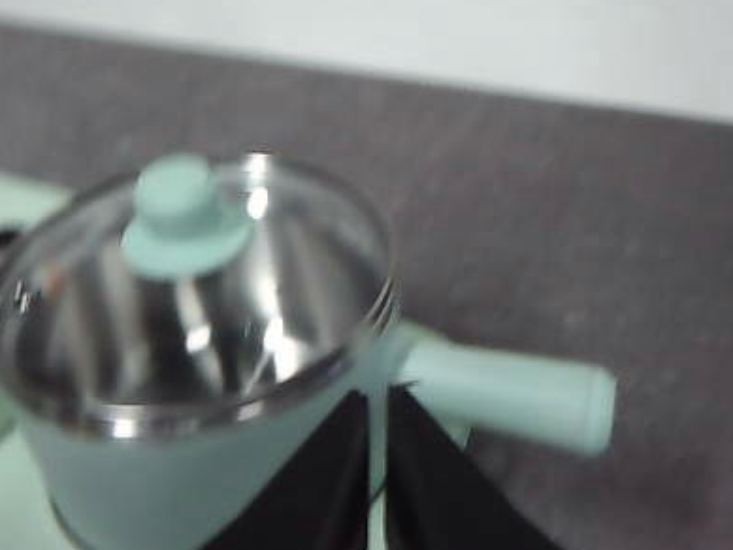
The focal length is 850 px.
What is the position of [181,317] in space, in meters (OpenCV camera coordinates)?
(-0.075, 0.017, 0.350)

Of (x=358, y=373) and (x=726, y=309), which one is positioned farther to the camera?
(x=726, y=309)

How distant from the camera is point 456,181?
2.143ft

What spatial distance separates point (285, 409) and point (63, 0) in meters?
0.840

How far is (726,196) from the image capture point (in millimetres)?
611

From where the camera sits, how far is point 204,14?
890mm

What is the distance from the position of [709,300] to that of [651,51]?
0.268m

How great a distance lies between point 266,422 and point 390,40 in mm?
593

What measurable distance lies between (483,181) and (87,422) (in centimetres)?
42.9

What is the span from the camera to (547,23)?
72.5 cm

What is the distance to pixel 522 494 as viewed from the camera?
1.390ft

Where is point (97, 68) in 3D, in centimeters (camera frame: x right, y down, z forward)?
(-28.2, -21.6, 87.9)

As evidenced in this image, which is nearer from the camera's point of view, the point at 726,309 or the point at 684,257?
the point at 726,309

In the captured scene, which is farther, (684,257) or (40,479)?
(684,257)

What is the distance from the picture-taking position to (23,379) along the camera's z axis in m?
0.303

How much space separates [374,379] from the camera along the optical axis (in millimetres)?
313

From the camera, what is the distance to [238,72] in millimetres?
852

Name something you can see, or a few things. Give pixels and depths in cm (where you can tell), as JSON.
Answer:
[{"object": "lid", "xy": [189, 292]}, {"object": "steamer", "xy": [179, 471], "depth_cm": 28.7}]
